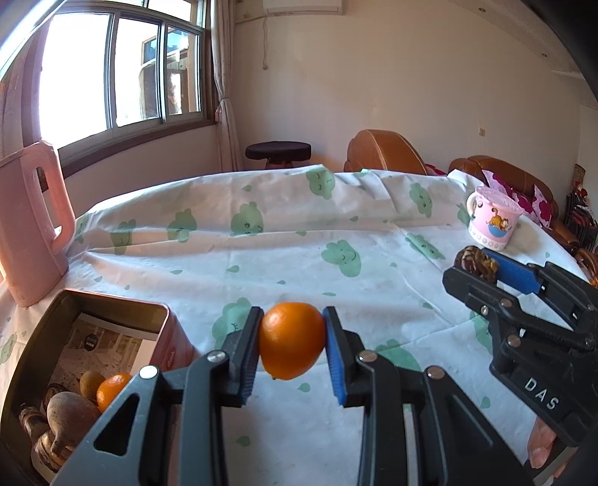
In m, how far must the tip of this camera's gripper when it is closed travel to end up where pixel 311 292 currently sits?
0.08

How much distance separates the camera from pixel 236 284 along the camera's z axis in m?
0.21

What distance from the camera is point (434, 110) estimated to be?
5.561 ft

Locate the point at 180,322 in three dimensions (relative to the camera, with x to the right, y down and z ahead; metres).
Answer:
(-0.099, 0.059, 0.178)

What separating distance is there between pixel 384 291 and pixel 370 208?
14.9cm

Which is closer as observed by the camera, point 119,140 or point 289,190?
point 289,190

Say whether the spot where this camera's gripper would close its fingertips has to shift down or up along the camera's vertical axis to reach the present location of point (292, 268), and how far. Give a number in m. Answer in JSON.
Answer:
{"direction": "up", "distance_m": 0.021}

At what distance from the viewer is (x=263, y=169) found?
6.942 feet

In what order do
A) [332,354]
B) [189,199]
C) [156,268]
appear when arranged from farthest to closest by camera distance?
[189,199] > [156,268] > [332,354]

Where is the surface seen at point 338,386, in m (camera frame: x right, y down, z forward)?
(0.017, 0.047, 0.071)

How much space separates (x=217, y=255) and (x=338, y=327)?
19.5 cm

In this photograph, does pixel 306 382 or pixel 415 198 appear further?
pixel 415 198

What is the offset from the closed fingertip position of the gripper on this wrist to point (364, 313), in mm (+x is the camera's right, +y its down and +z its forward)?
(63, 16, 60)

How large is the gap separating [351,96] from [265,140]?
102.0cm

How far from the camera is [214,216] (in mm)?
298

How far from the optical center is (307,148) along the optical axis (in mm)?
1820

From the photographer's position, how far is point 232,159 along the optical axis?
205.3cm

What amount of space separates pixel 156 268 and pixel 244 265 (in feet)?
0.34

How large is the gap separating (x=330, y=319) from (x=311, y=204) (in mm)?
233

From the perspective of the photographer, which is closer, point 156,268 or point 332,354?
point 332,354

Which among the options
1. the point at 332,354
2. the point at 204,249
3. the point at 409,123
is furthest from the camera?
the point at 409,123

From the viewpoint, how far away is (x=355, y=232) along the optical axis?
0.30 meters

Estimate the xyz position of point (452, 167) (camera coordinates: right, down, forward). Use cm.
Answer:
(174.2, -96.4, 189.7)

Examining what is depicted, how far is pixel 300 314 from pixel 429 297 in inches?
6.70

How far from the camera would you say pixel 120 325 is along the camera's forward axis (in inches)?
6.37

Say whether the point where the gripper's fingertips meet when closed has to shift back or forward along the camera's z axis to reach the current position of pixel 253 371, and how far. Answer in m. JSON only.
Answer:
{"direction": "back", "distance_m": 0.046}

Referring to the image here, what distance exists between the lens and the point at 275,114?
6.659 feet
